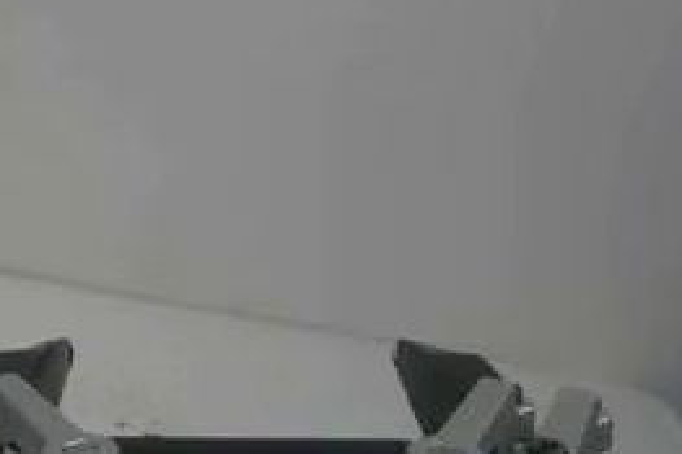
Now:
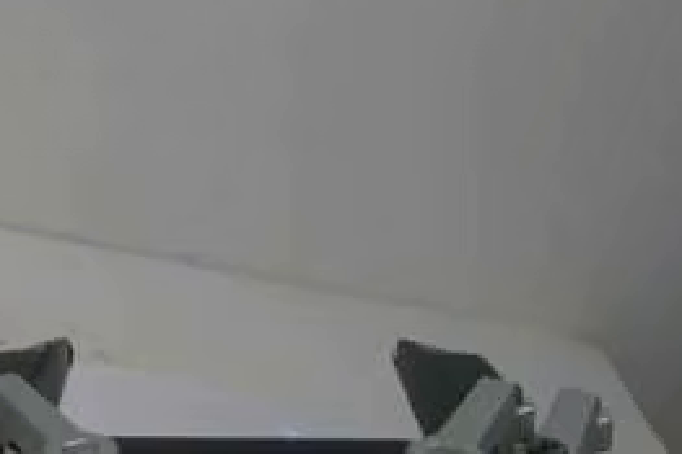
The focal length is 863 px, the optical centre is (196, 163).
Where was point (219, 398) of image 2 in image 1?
out of view
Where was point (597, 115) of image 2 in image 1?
[654, 159]
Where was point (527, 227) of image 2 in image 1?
[584, 273]
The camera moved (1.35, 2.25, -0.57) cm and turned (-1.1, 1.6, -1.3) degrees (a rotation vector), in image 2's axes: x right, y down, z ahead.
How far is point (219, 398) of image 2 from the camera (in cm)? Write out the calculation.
In image 1: out of view, so can't triangulate
Depth ≈ 37.1 cm
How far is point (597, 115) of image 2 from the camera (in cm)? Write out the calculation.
In image 1: (654, 159)
Lens distortion: small
Without the rotation = (654, 159) rotated by (1.1, -1.6, 1.3) degrees = (624, 153)
Parallax in y = 153 - 115 = 38 px
Pixels from centre = 153 - 163 = -10 px
Depth = (focal length × move down - pixels from centre × move ahead) / parallax = (863 × 2.25 - (-10) × (-0.57)) / 38 = (1941.75 - 5.7) / 38 = 1936.05 / 38 = 50.9 cm
